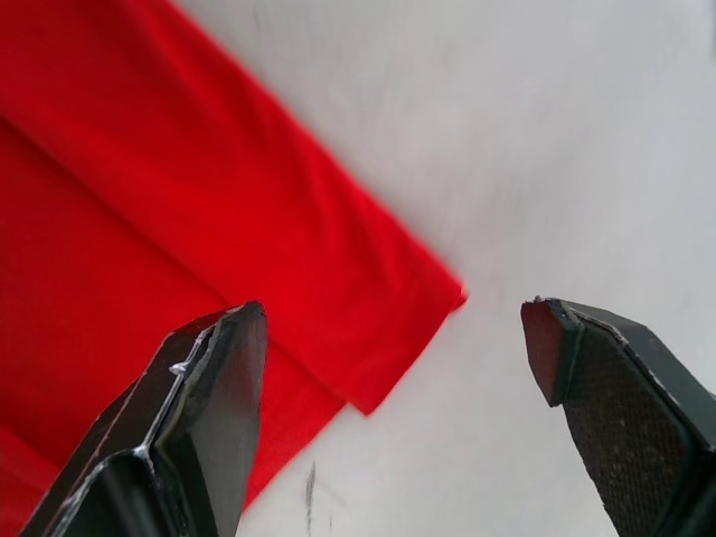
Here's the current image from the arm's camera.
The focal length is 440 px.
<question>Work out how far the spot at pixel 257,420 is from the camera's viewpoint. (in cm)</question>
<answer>Approximately 9.2 cm.</answer>
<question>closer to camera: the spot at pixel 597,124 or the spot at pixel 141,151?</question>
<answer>The spot at pixel 141,151.</answer>
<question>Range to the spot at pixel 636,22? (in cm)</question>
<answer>Approximately 15.3 cm.</answer>
